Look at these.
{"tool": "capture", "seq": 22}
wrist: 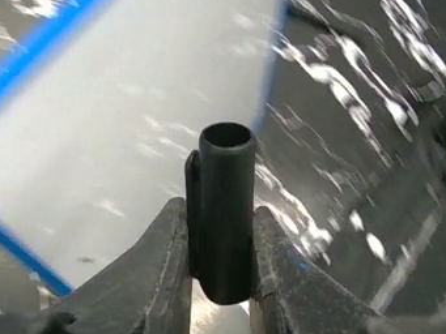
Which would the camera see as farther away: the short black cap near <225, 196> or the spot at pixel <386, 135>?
the spot at pixel <386, 135>

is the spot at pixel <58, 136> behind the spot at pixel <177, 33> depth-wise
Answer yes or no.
no

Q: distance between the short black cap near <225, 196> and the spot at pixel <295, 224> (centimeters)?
about 39.3 cm

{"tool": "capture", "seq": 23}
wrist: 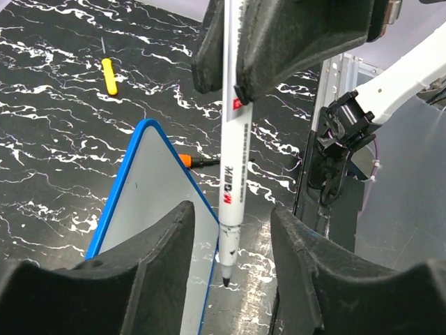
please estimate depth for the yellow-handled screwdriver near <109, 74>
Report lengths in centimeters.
about 60.8 cm

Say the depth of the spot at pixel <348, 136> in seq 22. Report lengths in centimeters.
about 53.6 cm

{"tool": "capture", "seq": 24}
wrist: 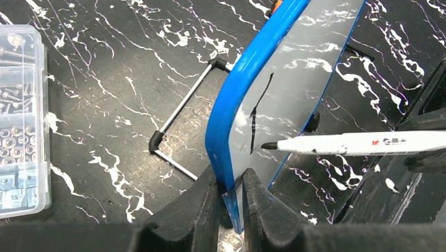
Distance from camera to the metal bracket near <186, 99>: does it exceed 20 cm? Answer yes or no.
yes

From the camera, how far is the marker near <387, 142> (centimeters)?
about 12.1 cm

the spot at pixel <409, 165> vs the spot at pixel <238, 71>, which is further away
the spot at pixel <409, 165>

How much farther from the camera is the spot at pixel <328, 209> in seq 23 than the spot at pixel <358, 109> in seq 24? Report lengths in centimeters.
12.4 cm

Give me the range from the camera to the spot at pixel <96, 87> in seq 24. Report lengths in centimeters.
about 36.7 cm

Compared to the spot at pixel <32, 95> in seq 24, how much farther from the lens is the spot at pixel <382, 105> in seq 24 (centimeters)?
about 12.9 cm

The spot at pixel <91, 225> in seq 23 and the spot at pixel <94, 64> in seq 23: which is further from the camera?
the spot at pixel <94, 64> in seq 23

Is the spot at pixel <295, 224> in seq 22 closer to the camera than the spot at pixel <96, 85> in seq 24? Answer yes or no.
no

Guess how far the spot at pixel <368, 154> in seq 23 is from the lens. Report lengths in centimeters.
about 61.8 cm

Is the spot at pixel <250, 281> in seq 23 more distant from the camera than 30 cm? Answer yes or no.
yes

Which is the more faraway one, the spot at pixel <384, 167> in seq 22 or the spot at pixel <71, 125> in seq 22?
the spot at pixel <384, 167> in seq 22

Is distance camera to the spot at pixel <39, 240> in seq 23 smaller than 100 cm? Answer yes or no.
yes

